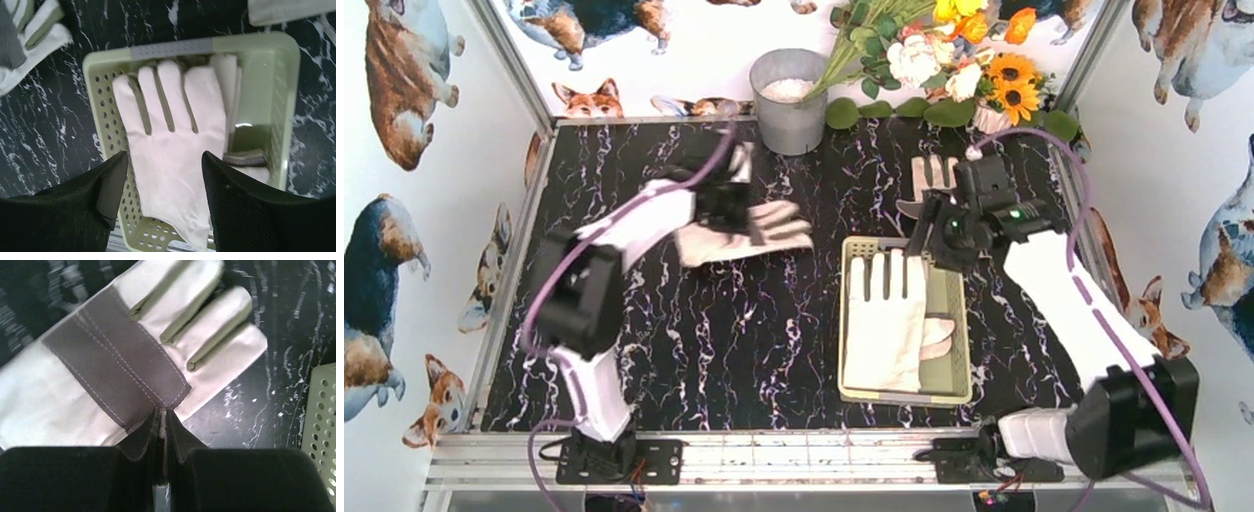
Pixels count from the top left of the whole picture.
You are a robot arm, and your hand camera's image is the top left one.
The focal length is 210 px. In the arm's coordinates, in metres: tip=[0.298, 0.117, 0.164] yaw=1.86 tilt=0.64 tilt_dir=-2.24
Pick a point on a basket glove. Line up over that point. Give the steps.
Basket glove: at (173, 131)
Where the gripper would land: (197, 120)
Gap right in the picture ≈ -0.034 m
Gap up in the picture ≈ -0.024 m
Picture right, in the arm's axes = (cos(yaw), sin(yaw)) = (cos(1.86), sin(1.86)) = (-0.285, 0.958)
Picture up, in the arm's axes = (-sin(yaw), cos(yaw)) = (-0.958, -0.285)
Move = gap right · picture right + gap up · picture up = -0.034 · (-0.285, 0.958) + (-0.024) · (-0.958, -0.285) = (0.033, -0.026) m
Target = tip + move = (0.298, 0.117) + (0.033, -0.026) = (0.331, 0.091) m
Length of the move = √(0.033² + (-0.026)²) = 0.042 m
Lined up to begin with (within 0.02 m)? 0.042 ≥ 0.02, so no
